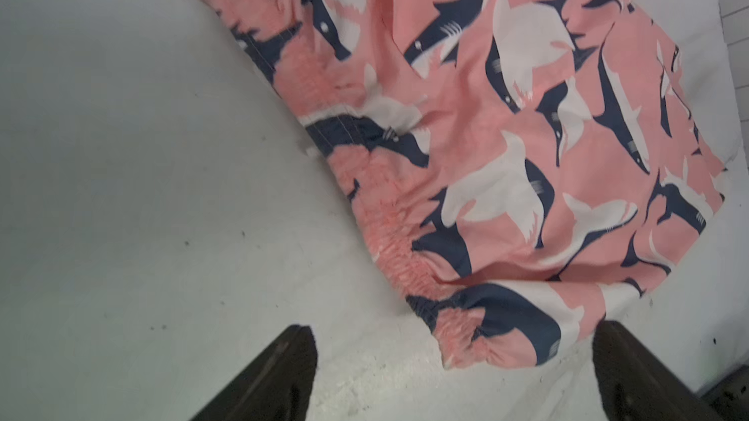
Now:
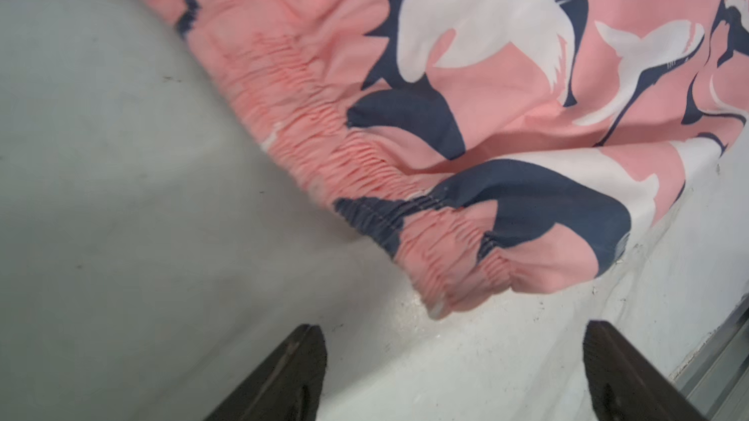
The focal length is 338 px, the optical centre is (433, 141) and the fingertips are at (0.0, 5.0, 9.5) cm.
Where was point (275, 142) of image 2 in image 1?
[379, 257]
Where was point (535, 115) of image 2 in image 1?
[516, 253]
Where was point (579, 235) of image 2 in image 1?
[527, 337]
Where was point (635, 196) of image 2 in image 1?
[566, 318]
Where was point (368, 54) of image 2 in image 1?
[428, 209]
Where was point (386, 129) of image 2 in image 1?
[430, 254]
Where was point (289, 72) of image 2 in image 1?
[389, 218]
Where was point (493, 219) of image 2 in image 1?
[482, 319]
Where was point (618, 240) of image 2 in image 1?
[551, 345]
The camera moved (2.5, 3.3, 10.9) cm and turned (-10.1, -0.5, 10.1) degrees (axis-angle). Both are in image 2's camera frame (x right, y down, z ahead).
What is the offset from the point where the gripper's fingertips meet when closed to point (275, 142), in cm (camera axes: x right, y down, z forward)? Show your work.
Match in image 1: (379, 257)
Lens distortion: small
Corrected for the turn = (379, 257) rotated by (10.1, 0.5, -10.1) degrees = (399, 201)
Disparity in x = 399 - 275 = 124 px
Pixels from centre = 399 - 433 = -34 px
Depth = (focal length * move right - pixels from centre * move ahead) / disparity = (338 * 2.5 - (-34) * 10.9) / 124 = (845 - (-370.6)) / 124 = 1215.6 / 124 = 9.8 cm
Right of the camera = (x - centre x) * depth / focal length = (275 - 433) * 9.8 / 338 = -4.6 cm
Down from the camera = (y - centre y) * depth / focal length = (142 - 141) * 9.8 / 338 = 0.0 cm
Offset = (right, down, depth) - fingertips = (-4.6, 0.0, 9.8) - (0.0, 5.0, 9.5) = (-4.6, -5.0, 0.3) cm
Between the fingers? no
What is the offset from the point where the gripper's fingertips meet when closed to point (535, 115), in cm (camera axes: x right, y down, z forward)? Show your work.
Match in image 1: (516, 253)
Lens distortion: small, but non-square pixels can throw off triangulation
Estimated depth ≈ 15.8 cm
Right of the camera = (x - centre x) * depth / focal length = (535 - 433) * 15.8 / 338 = 4.8 cm
Down from the camera = (y - centre y) * depth / focal length = (115 - 141) * 15.8 / 338 = -1.2 cm
Offset = (right, down, depth) - fingertips = (4.8, -1.2, 15.8) - (0.0, 5.0, 9.5) = (4.8, -6.2, 6.3) cm
Between the fingers? no
